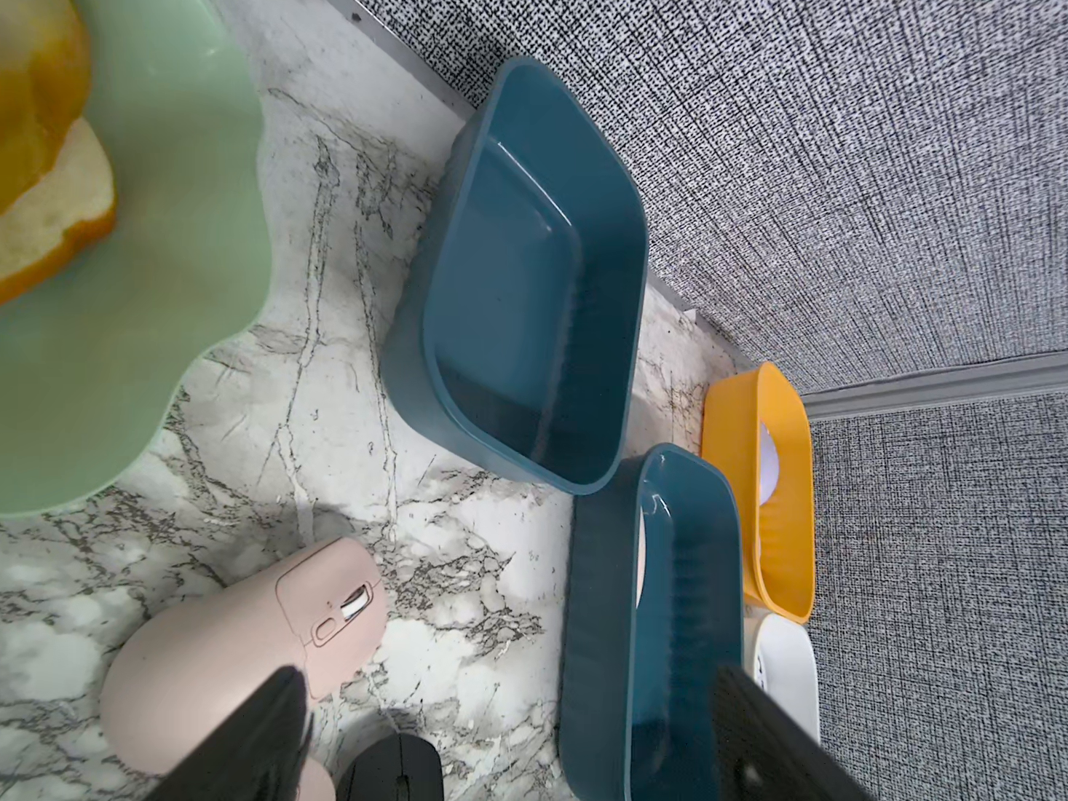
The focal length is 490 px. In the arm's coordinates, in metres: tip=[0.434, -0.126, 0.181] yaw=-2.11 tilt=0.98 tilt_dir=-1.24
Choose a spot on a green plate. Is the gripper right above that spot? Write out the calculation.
Green plate: pixel (1, 419)
Where the gripper would land: (256, 608)
Error right in the picture ≈ -0.080 m
Error up in the picture ≈ 0.060 m
Picture right, in the arm's axes = (cos(yaw), sin(yaw)) = (cos(-2.11), sin(-2.11)) = (-0.513, -0.858)
Picture up, in the arm's axes = (-sin(yaw), cos(yaw)) = (0.858, -0.513)
Move = error right × picture right + error up × picture up = -0.080 × (-0.513, -0.858) + 0.060 × (0.858, -0.513) = (0.093, 0.038) m
Target = tip + move = (0.434, -0.126) + (0.093, 0.038) = (0.527, -0.088) m
Distance to move = √(0.093² + 0.038²) = 0.100 m
Lined up (within 0.02 m)? 0.100 ≥ 0.02, so no
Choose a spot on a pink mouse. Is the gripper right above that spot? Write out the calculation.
Pink mouse: pixel (306, 614)
Where the gripper would land: (256, 608)
Error right in the picture ≈ 0.019 m
Error up in the picture ≈ -0.003 m
Picture right, in the arm's axes = (cos(yaw), sin(yaw)) = (cos(-2.11), sin(-2.11)) = (-0.513, -0.858)
Picture up, in the arm's axes = (-sin(yaw), cos(yaw)) = (0.858, -0.513)
Move = error right × picture right + error up × picture up = 0.019 × (-0.513, -0.858) + (-0.003) × (0.858, -0.513) = (-0.012, -0.015) m
Target = tip + move = (0.434, -0.126) + (-0.012, -0.015) = (0.422, -0.141) m
Distance to move = √((-0.012)² + (-0.015)²) = 0.019 m
Lined up (within 0.02 m)? 0.019 < 0.02, so yes
